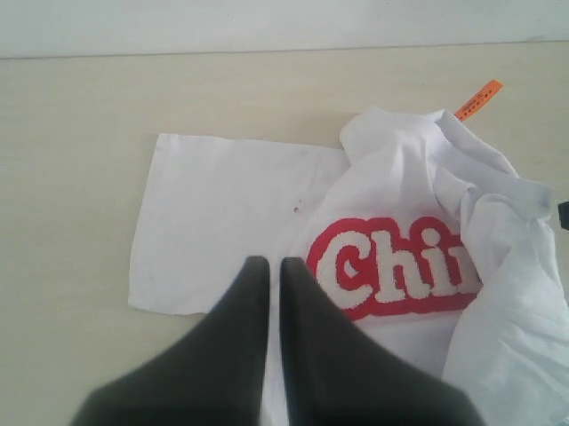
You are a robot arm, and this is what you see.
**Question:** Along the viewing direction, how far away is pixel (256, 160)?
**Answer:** In this image, the depth of pixel (256, 160) is roughly 40.6 cm.

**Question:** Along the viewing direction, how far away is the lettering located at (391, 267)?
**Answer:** In this image, the depth of the lettering located at (391, 267) is roughly 37.4 cm.

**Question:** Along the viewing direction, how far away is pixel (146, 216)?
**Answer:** In this image, the depth of pixel (146, 216) is roughly 37.5 cm.

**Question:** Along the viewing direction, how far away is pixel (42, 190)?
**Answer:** In this image, the depth of pixel (42, 190) is roughly 38.7 cm.

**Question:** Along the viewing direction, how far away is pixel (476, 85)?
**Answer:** In this image, the depth of pixel (476, 85) is roughly 47.9 cm.

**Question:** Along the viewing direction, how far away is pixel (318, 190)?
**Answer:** In this image, the depth of pixel (318, 190) is roughly 39.0 cm.

